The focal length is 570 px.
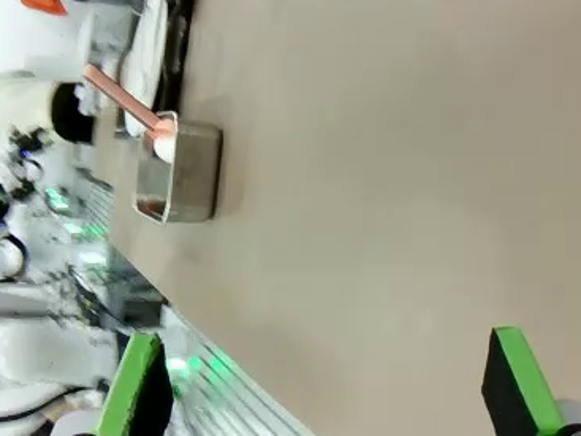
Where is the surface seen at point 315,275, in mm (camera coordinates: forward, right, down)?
(433, 19, 43)

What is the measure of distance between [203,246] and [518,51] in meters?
0.464

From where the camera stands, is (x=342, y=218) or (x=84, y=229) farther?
(x=84, y=229)

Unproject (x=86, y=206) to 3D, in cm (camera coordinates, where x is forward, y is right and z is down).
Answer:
(299.5, -111.3, -5.3)

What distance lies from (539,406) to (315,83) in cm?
37.7

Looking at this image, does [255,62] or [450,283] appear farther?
[255,62]

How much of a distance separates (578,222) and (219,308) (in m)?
0.434

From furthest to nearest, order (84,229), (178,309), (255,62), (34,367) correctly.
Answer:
(84,229), (34,367), (178,309), (255,62)

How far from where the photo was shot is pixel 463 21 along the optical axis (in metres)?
0.306

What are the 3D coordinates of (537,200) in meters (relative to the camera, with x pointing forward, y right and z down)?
(0.255, 0.117, -0.008)

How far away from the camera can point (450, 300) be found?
0.305 m

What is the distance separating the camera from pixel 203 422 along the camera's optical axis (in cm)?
104.6

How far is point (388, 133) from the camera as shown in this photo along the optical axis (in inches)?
14.30

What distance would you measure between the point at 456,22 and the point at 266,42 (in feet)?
0.898

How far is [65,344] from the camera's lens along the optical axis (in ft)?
3.293

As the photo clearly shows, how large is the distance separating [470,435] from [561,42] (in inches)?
8.15

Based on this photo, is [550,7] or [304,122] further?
[304,122]

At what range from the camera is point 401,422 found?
13.13 inches

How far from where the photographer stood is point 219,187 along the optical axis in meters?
0.626

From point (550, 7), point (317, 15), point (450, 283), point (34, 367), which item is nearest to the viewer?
point (550, 7)

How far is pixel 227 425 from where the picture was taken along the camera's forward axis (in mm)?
942

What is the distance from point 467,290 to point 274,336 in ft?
0.758

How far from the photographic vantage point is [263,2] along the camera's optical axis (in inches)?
22.26
